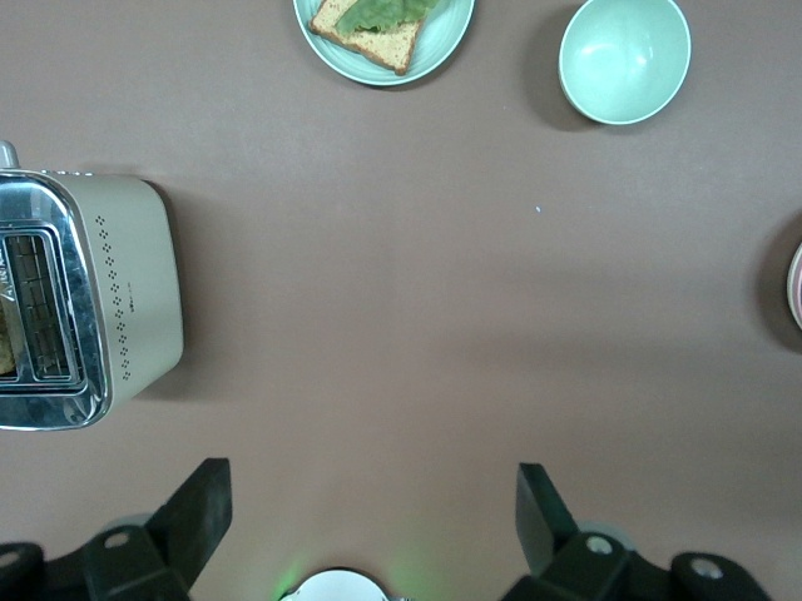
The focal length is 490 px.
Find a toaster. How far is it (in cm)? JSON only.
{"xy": [90, 299], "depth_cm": 44.7}
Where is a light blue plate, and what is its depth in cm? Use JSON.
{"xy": [446, 21], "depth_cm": 53.3}
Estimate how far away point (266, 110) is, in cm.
56.8
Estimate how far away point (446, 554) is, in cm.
69.3
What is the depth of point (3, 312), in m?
0.45
